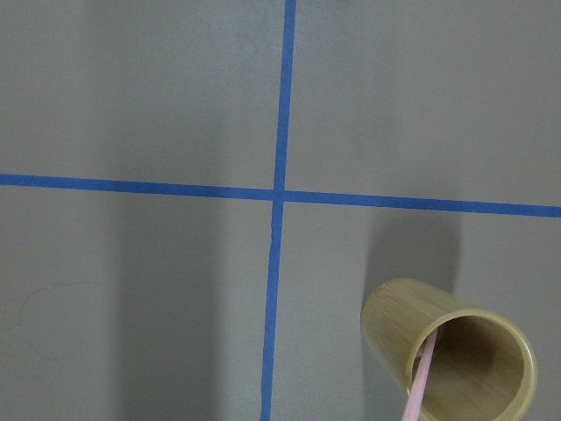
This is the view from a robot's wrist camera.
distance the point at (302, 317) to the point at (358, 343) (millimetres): 56
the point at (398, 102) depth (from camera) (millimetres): 372
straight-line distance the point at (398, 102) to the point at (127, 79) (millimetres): 247
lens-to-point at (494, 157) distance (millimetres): 374
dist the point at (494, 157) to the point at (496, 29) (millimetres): 118
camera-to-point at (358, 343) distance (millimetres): 372
